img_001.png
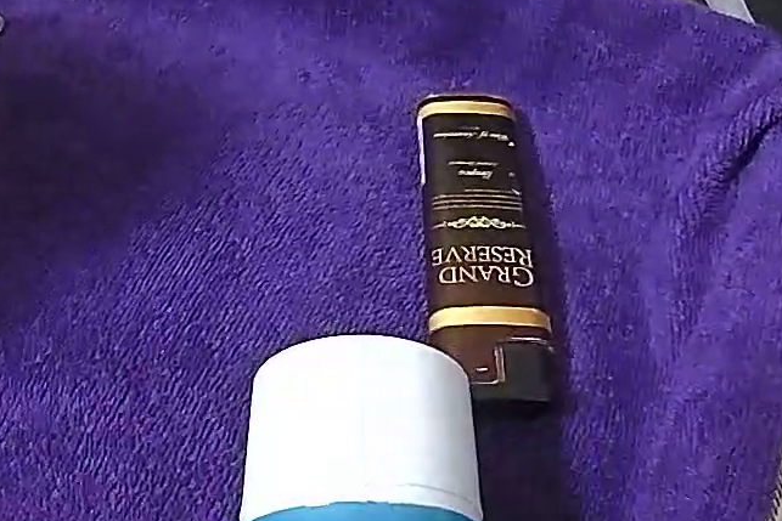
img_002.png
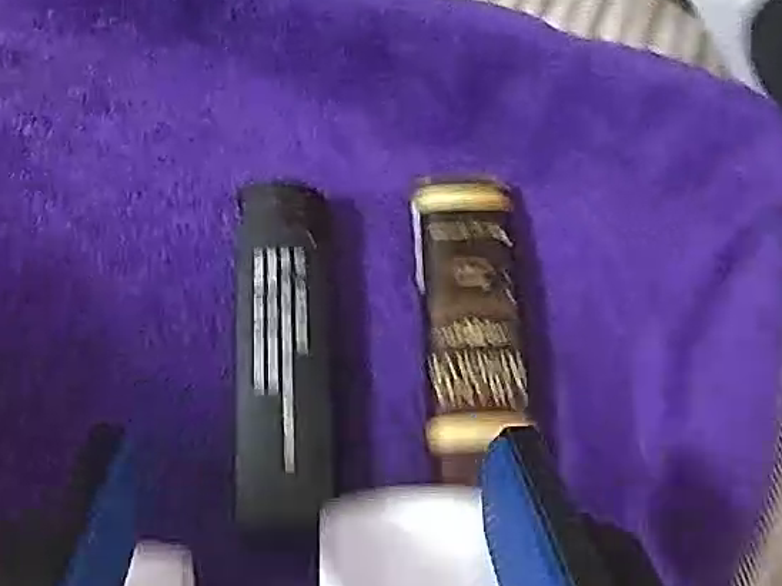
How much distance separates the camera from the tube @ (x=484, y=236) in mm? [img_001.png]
145
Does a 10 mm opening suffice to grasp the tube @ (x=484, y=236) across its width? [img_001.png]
No.
